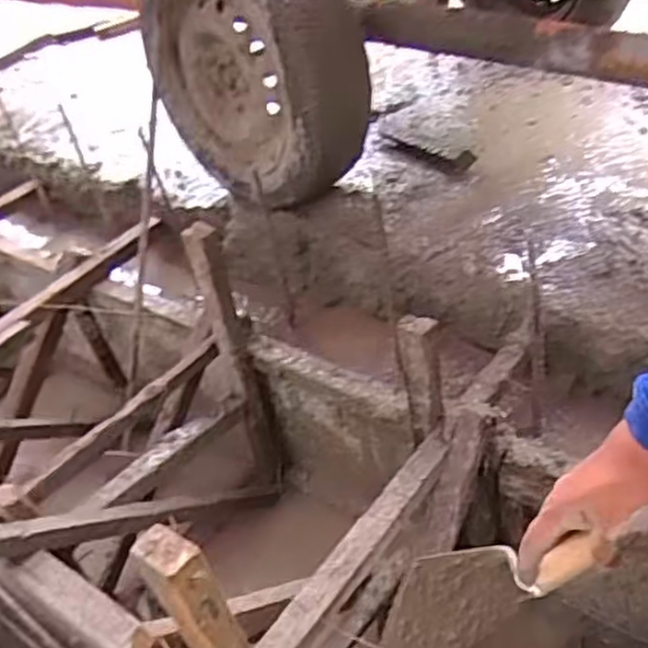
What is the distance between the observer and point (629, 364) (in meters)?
1.234

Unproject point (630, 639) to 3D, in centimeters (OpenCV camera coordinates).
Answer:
(56.4, 57.9, 128.0)

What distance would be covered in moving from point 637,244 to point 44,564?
3.901 feet

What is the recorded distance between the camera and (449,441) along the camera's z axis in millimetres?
1133

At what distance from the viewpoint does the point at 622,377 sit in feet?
4.139

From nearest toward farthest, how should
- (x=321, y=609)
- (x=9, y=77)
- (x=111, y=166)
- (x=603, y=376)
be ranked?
(x=321, y=609) → (x=603, y=376) → (x=111, y=166) → (x=9, y=77)

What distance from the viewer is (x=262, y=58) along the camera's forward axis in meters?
1.463

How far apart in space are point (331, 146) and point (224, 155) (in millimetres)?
301

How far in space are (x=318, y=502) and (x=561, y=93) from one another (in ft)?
3.909

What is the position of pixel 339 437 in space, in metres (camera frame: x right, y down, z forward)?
(0.032, 0.237, 1.522)

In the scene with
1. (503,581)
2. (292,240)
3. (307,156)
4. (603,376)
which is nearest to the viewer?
(503,581)

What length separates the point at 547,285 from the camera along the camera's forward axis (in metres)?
1.353

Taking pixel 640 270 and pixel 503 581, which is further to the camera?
pixel 640 270

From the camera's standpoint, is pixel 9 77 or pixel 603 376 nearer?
pixel 603 376

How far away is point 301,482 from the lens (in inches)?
66.04

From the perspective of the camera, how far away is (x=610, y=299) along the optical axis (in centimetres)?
128.9

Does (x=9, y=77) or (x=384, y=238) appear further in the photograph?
(x=9, y=77)

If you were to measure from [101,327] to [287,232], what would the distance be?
1.892 feet

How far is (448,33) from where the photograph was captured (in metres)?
1.406

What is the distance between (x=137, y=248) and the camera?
1.814m

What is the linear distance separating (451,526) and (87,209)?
143.1 centimetres

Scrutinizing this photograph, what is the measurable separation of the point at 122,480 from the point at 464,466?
0.635 meters

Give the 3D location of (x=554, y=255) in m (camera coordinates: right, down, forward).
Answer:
(0.448, -0.133, 1.418)
